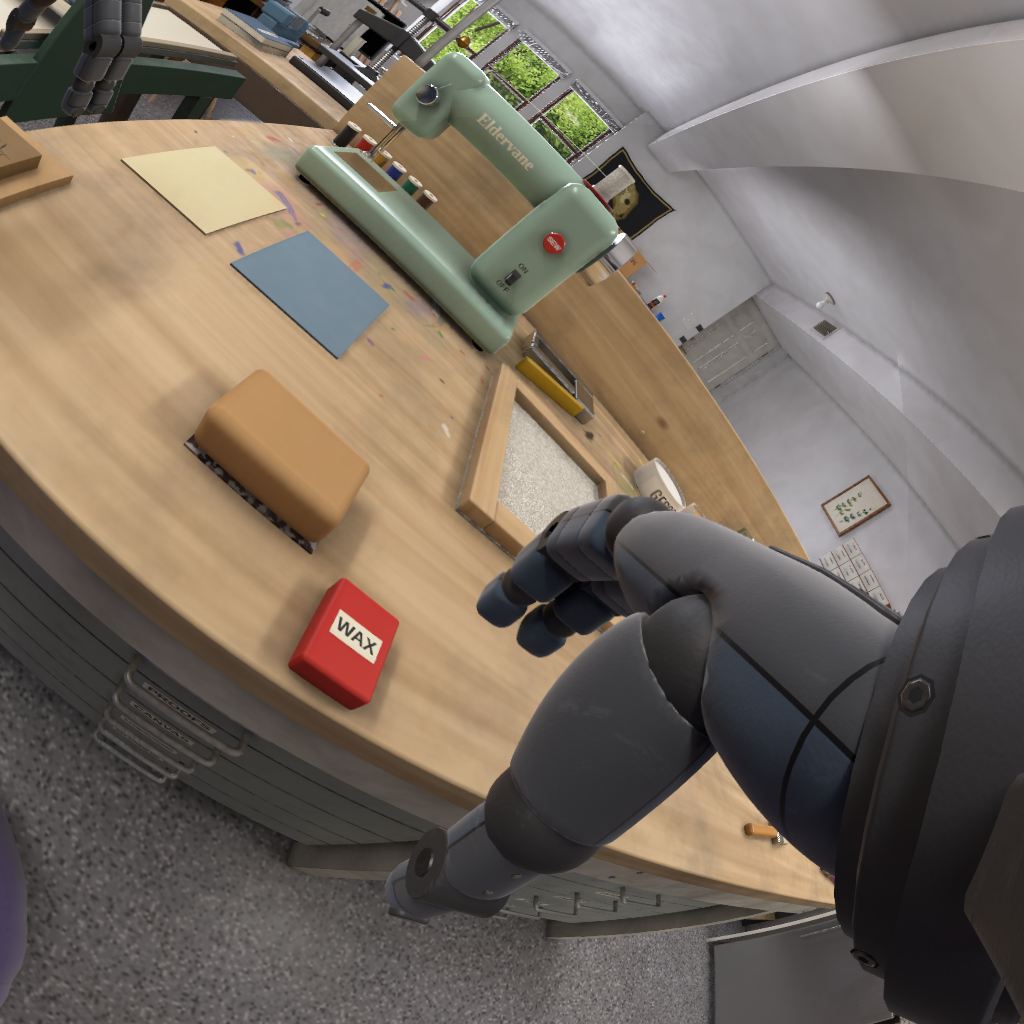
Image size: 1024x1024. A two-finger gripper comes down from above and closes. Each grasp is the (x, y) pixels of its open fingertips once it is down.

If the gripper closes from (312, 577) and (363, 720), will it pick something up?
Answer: Yes

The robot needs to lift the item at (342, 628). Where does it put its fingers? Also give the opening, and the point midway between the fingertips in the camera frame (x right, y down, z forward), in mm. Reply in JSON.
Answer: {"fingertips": [[292, 609], [385, 678]], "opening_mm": 66, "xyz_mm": [-94, 73, 258]}

